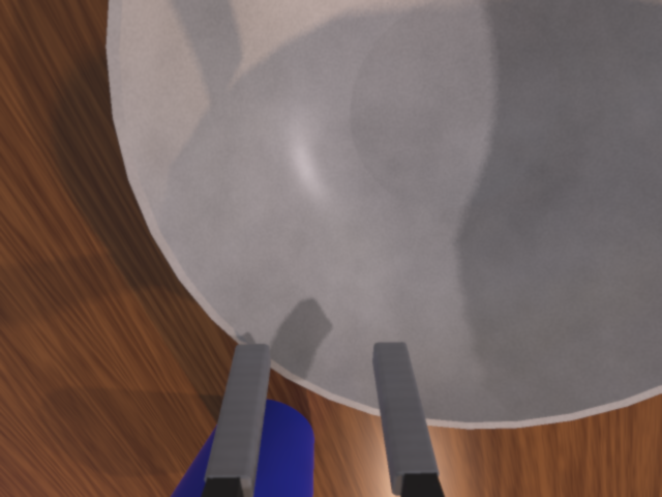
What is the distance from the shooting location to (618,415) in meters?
0.201

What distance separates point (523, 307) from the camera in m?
0.148

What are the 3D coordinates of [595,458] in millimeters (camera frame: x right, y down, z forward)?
(142, 113, 216)

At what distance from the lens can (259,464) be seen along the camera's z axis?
0.186 m

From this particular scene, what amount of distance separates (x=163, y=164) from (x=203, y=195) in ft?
0.055

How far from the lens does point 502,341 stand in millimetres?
146

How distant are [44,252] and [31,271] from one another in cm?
1.7

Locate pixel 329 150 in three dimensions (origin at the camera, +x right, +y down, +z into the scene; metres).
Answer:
(-0.001, -0.037, 0.152)

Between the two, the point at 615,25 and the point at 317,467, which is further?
the point at 317,467

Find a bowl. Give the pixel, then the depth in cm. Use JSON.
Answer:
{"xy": [410, 191], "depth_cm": 15.8}

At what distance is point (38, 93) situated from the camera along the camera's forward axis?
162 mm

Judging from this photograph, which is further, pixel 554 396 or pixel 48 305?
pixel 48 305

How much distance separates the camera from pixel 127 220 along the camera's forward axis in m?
0.184

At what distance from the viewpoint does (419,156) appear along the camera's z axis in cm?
15.1

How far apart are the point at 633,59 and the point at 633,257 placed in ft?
0.203

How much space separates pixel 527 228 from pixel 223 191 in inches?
4.44

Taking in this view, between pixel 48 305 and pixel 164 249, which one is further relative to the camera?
pixel 48 305

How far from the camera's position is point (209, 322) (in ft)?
0.676
